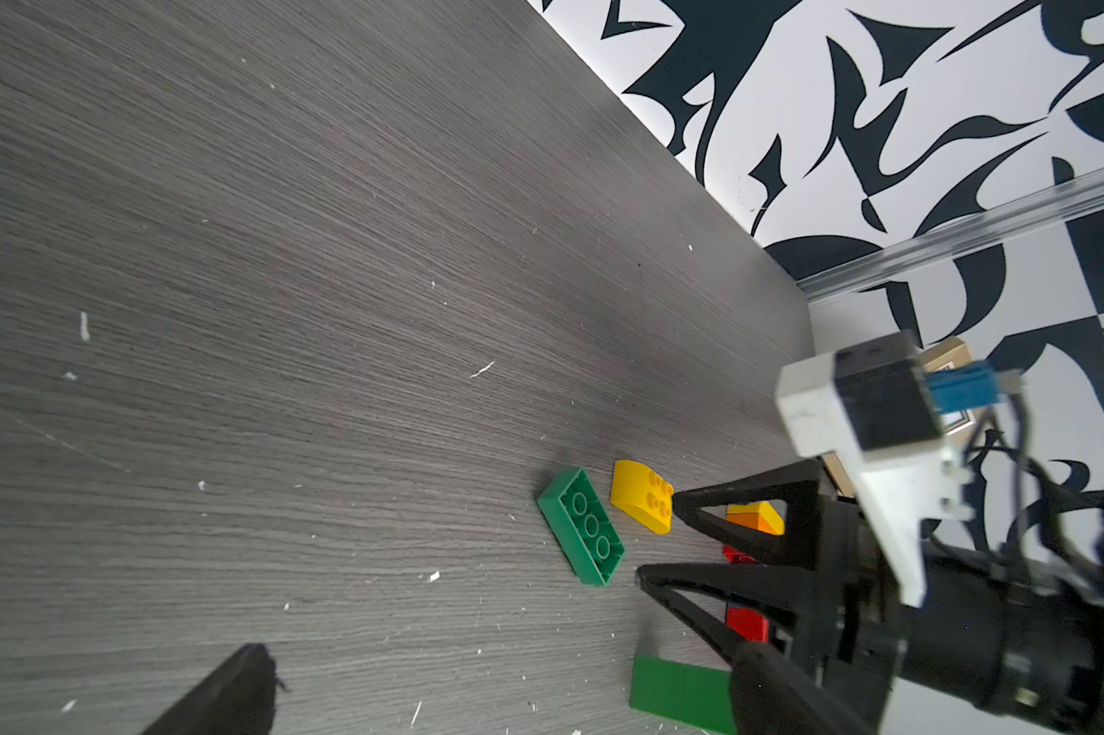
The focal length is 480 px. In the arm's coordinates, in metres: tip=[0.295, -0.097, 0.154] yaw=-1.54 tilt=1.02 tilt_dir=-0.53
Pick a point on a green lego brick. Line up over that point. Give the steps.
Green lego brick: at (570, 503)
Going straight down, the gripper lands at: (274, 628)
Error right in the picture ≈ 0.160 m
Error up in the picture ≈ 0.059 m
Picture right, in the arm's axes = (cos(yaw), sin(yaw)) = (cos(-1.54), sin(-1.54)) = (0.031, -1.000)
Picture up, in the arm's axes = (-sin(yaw), cos(yaw)) = (1.000, 0.031)
Move = error right × picture right + error up × picture up = 0.160 × (0.031, -1.000) + 0.059 × (1.000, 0.031) = (0.064, -0.158) m
New position = tip + move = (0.295, -0.097) + (0.064, -0.158) = (0.359, -0.255) m
Length of the move = √(0.064² + (-0.158)²) = 0.170 m
Lined up before the move (within 0.02 m)? 0.170 ≥ 0.02, so no
